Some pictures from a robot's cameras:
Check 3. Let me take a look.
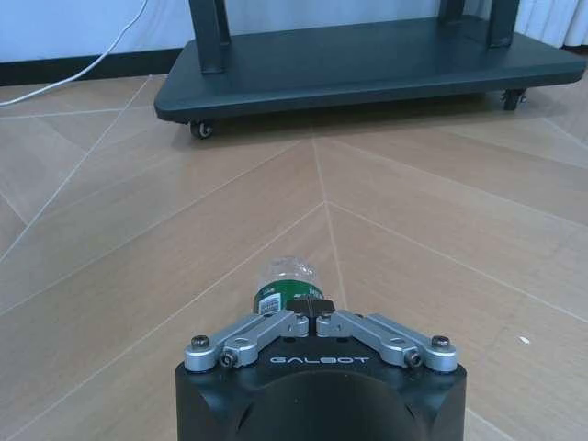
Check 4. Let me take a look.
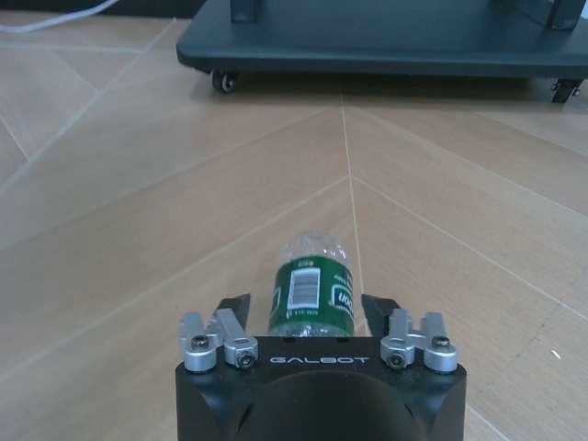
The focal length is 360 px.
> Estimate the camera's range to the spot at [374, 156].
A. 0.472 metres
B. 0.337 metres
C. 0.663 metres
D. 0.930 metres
A
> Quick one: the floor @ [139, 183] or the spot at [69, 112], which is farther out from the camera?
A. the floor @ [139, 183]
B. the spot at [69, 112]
B
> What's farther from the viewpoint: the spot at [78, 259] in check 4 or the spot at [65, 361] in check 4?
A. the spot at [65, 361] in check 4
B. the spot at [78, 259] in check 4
B
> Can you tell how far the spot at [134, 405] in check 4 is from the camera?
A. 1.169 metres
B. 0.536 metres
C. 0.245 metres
C
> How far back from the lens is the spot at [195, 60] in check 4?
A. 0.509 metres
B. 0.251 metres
A
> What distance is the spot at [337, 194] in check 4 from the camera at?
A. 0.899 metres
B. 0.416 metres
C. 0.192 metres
B
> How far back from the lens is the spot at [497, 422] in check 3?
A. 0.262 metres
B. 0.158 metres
A
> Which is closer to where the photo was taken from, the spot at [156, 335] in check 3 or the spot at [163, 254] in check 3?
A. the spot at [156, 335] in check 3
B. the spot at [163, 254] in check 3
A
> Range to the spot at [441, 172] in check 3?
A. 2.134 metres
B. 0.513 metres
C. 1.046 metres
B
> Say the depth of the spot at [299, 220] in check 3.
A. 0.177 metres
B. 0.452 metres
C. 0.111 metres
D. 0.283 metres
B
